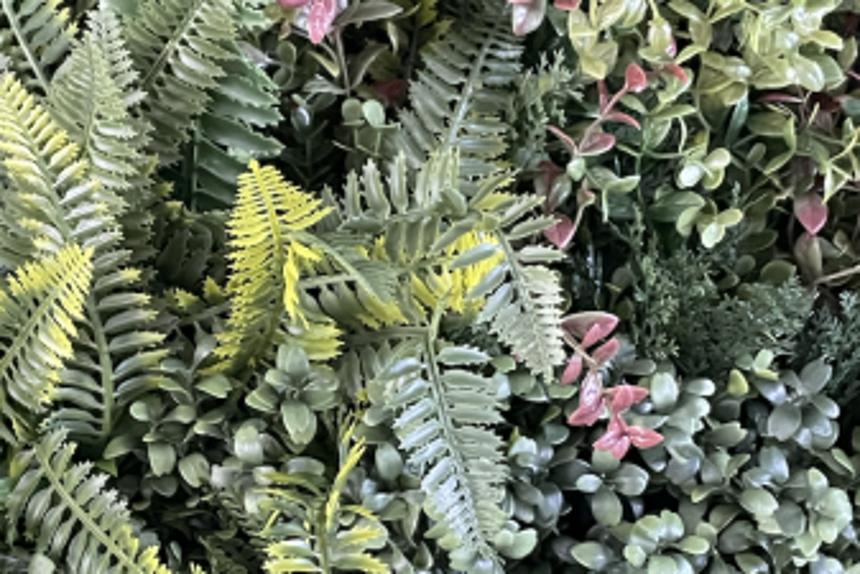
How far is the fern leaflet near x=116, y=281 from me, looking through this camera?
73.1 centimetres

Does a 11 centimetres opening suffice to grasp the fern leaflet near x=116, y=281 across its width? Return a boolean.
True

Measure the fern leaflet near x=116, y=281 for me, longest side.
16.6 centimetres

